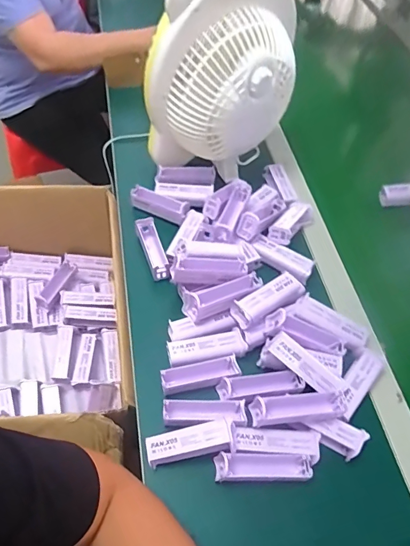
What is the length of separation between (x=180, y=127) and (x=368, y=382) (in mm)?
466

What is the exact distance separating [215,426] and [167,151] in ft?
1.568

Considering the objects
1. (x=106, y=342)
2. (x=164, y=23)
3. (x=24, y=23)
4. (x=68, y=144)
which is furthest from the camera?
(x=68, y=144)

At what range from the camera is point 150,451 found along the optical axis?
1.375ft

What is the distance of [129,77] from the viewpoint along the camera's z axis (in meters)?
0.929

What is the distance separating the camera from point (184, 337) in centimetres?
52.4

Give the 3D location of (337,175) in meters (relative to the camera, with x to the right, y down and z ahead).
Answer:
(0.438, -0.305, 1.507)

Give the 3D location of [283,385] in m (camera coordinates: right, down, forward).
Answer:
(0.096, 0.145, 0.493)

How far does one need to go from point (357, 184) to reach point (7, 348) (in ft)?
4.024

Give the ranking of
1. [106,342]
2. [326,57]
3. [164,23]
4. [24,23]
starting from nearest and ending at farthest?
[164,23] → [106,342] → [24,23] → [326,57]

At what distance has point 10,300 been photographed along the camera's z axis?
708 mm

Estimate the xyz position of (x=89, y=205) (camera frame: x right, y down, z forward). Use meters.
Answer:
(-0.206, -0.110, 0.715)

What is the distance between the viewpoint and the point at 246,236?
645mm

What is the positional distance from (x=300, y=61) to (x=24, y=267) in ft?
4.183

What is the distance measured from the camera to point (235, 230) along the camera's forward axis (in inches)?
25.25

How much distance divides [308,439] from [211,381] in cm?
13.2

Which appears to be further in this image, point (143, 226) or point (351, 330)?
point (143, 226)

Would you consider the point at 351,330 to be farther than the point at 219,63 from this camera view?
No

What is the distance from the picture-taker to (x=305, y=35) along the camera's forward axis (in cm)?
153.5

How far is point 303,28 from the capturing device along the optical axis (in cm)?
151.1

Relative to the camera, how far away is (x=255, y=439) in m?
0.439

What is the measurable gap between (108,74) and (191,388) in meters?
0.730

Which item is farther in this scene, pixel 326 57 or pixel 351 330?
pixel 326 57
